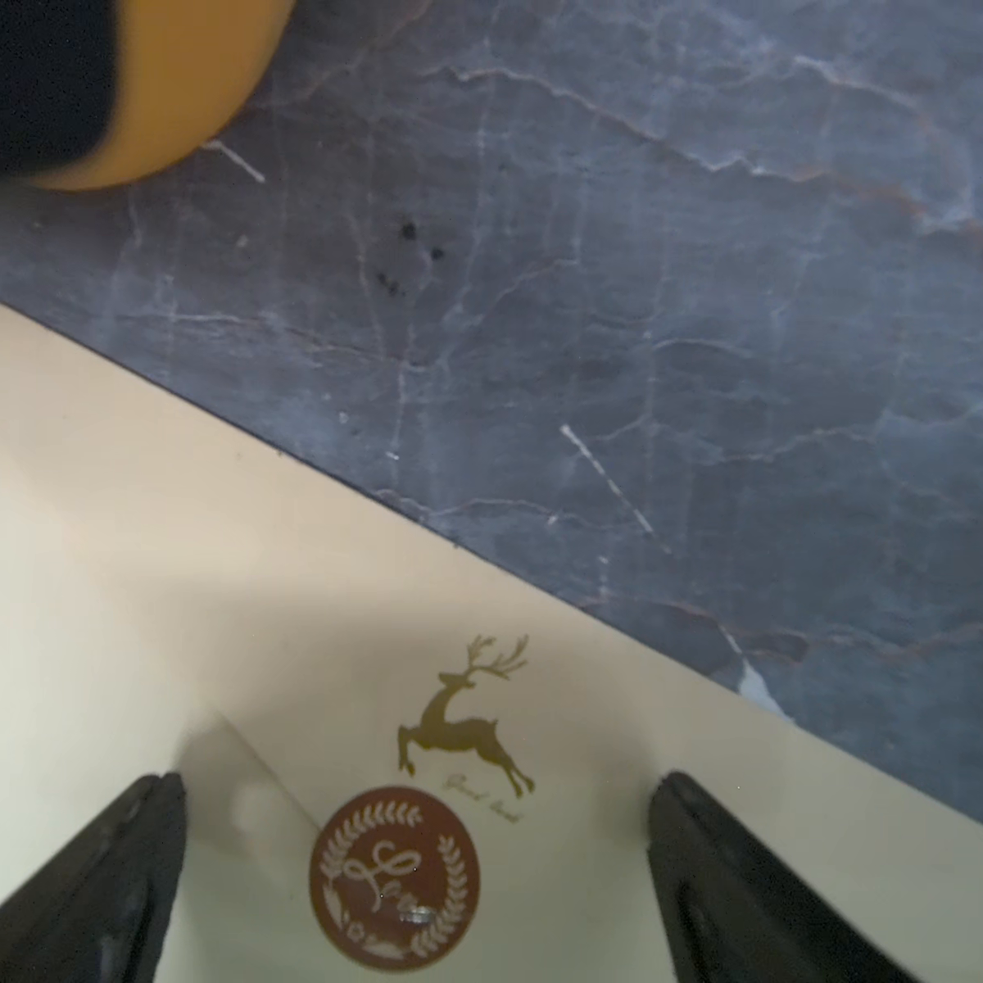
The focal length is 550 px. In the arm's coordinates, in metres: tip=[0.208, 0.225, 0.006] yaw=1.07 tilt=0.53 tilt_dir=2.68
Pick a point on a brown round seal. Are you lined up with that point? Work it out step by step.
Brown round seal: pixel (393, 865)
Where the gripper would land: (418, 794)
Offset right in the picture ≈ -0.004 m
Offset up in the picture ≈ -0.011 m
Picture right, in the arm's axes = (cos(yaw), sin(yaw)) = (cos(1.07), sin(1.07)) = (0.480, 0.877)
Picture up, in the arm's axes = (-sin(yaw), cos(yaw)) = (-0.877, 0.480)
Move = offset right × picture right + offset up × picture up = -0.004 × (0.480, 0.877) + (-0.011) × (-0.877, 0.480) = (0.008, -0.009) m
New position = tip + move = (0.208, 0.225) + (0.008, -0.009) = (0.216, 0.216) m
Distance to move = √(0.008² + (-0.009)²) = 0.012 m
Lined up (within 0.02 m)? 0.012 < 0.02, so yes
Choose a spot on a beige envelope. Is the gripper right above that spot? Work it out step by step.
Beige envelope: pixel (126, 599)
Where the gripper would land: (418, 794)
Offset right in the picture ≈ -0.053 m
Offset up in the picture ≈ 0.032 m
Picture right, in the arm's axes = (cos(yaw), sin(yaw)) = (cos(1.07), sin(1.07)) = (0.480, 0.877)
Picture up, in the arm's axes = (-sin(yaw), cos(yaw)) = (-0.877, 0.480)
Move = offset right × picture right + offset up × picture up = -0.053 × (0.480, 0.877) + 0.032 × (-0.877, 0.480) = (-0.054, -0.031) m
New position = tip + move = (0.208, 0.225) + (-0.054, -0.031) = (0.154, 0.194) m
Distance to move = √((-0.054)² + (-0.031)²) = 0.062 m
Lined up (within 0.02 m)? 0.062 ≥ 0.02, so no
